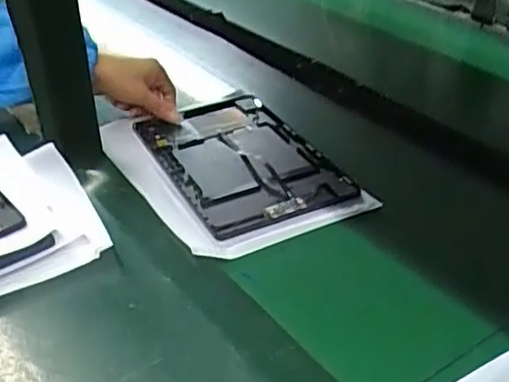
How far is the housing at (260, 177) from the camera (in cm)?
64.0
